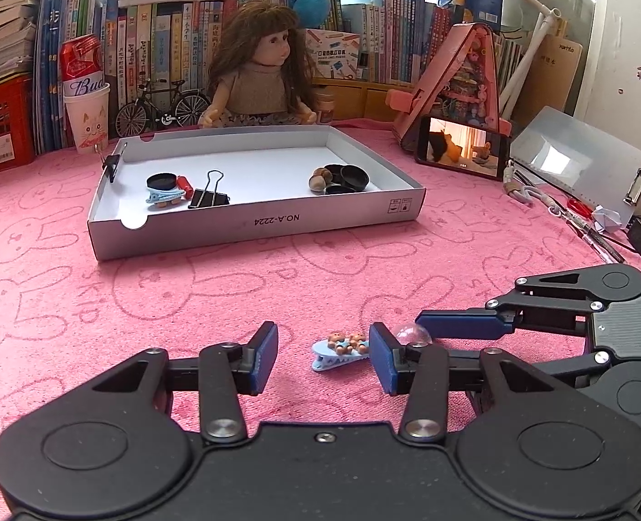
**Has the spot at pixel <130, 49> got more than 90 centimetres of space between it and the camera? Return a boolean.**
False

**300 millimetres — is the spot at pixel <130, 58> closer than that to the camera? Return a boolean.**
False

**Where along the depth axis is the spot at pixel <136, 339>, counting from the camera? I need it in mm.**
About 176 millimetres

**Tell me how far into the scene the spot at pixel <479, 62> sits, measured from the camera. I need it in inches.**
About 17.3 inches

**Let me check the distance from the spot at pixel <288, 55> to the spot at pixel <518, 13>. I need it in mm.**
About 831 millimetres

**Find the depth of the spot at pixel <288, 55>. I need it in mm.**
About 469 millimetres

